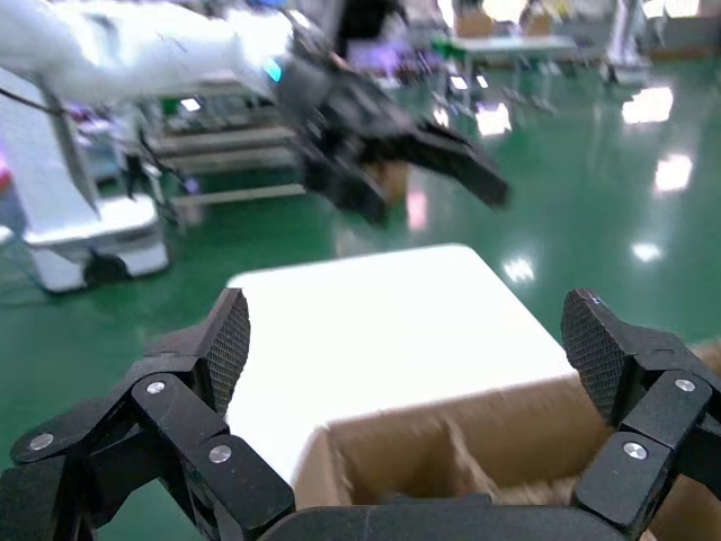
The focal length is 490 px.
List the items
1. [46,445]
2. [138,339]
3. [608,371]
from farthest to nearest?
[138,339] → [608,371] → [46,445]

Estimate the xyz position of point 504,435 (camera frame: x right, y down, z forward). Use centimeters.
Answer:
(12.8, 14.8, 43.4)

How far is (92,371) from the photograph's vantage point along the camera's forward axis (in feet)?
6.182

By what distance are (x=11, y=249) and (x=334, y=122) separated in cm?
308.6

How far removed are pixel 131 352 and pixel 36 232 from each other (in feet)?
2.479

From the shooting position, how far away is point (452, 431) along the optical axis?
40.2 centimetres

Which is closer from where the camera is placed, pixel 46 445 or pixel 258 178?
pixel 46 445

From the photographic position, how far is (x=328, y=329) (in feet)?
3.147

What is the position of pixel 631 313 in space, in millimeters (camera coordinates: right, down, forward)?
(1126, 181, 2006)

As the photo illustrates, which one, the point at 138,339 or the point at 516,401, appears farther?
the point at 138,339

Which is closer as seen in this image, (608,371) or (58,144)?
(608,371)

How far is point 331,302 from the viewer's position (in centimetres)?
103.6

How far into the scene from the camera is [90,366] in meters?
1.910

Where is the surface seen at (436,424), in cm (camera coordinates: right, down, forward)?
(6.4, 13.0, 41.3)

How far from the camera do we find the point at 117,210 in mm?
2472

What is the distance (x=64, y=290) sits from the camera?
7.757ft

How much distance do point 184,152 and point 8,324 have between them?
1.272m

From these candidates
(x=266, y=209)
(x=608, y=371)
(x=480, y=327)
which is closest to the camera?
(x=608, y=371)

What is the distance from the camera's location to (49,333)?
2090mm

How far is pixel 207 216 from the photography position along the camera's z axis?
3047 mm

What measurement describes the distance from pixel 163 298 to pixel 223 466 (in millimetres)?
2407

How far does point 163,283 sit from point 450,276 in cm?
174.2

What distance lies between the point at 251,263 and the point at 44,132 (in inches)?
41.16
